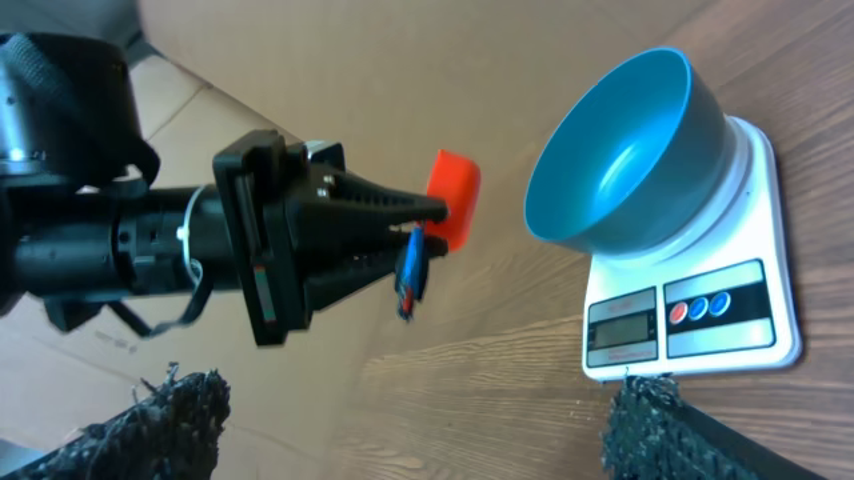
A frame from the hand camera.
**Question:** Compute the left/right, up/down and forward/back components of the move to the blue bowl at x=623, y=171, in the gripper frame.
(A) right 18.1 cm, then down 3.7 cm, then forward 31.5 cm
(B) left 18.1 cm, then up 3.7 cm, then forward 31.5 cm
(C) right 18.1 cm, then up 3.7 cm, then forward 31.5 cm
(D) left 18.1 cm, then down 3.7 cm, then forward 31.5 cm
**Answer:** A

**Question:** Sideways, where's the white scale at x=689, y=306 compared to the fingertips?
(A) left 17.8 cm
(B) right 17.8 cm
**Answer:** B

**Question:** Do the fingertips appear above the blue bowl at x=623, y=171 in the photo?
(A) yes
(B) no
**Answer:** B

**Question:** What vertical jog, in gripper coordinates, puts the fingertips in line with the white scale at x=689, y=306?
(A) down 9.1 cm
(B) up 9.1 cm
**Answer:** A

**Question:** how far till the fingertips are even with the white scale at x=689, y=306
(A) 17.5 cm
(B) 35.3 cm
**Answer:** A

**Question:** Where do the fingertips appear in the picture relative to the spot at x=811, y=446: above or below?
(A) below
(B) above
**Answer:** B

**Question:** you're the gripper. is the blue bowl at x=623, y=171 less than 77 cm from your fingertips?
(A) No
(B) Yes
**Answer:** B

